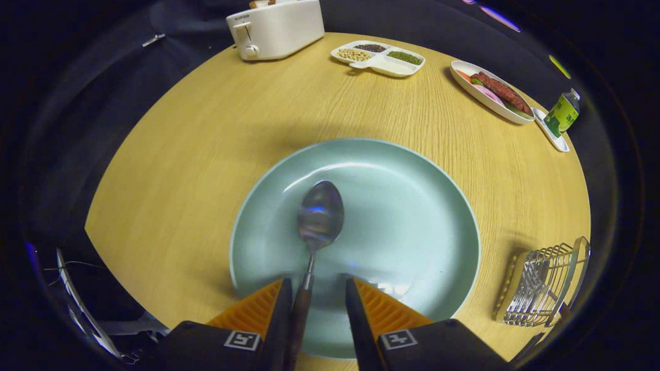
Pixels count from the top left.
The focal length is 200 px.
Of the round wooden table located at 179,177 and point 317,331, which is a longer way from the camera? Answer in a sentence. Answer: The round wooden table located at 179,177 is the farther one.
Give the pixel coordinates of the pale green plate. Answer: 415,220
